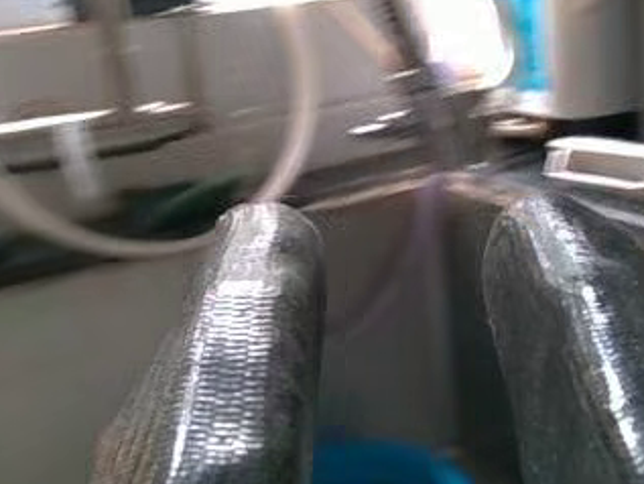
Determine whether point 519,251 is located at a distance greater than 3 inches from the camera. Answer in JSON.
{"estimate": true}
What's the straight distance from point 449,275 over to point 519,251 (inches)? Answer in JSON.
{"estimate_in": 19.1}
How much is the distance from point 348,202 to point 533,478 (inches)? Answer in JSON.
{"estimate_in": 18.7}
